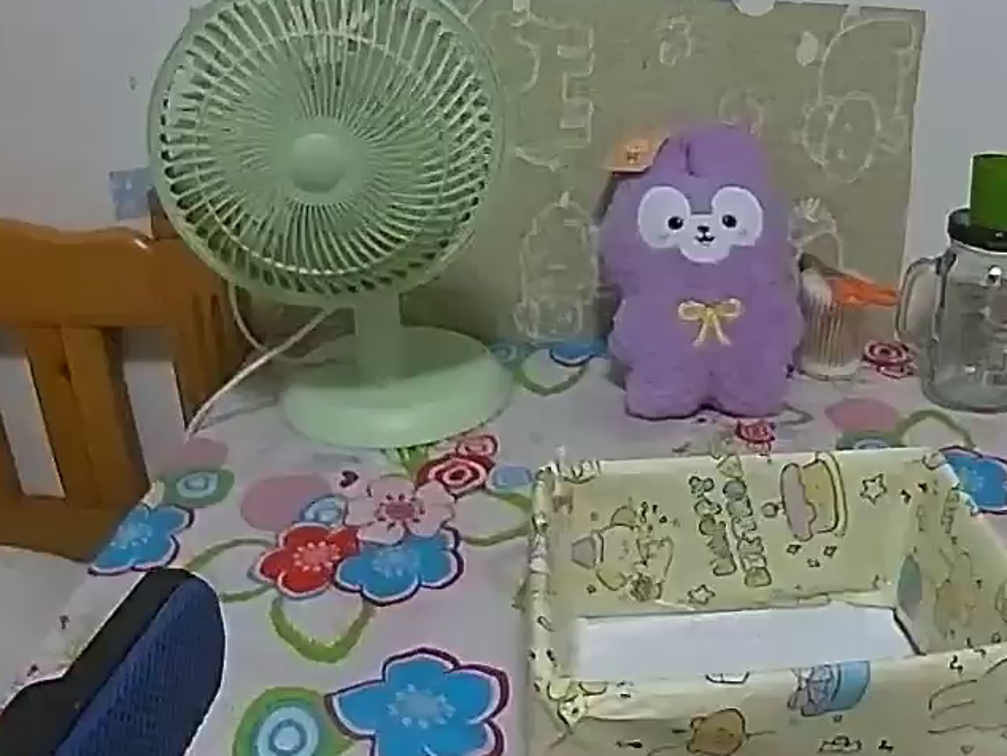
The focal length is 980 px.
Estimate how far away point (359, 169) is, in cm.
54.1
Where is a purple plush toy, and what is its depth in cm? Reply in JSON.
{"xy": [690, 243], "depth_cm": 69.8}
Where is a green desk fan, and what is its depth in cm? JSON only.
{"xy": [327, 100], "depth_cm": 52.7}
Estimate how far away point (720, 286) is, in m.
0.688
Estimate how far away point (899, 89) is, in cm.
76.4
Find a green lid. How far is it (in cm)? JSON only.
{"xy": [998, 180], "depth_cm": 65.1}
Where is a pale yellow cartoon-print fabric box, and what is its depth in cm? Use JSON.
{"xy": [856, 523], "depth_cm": 46.5}
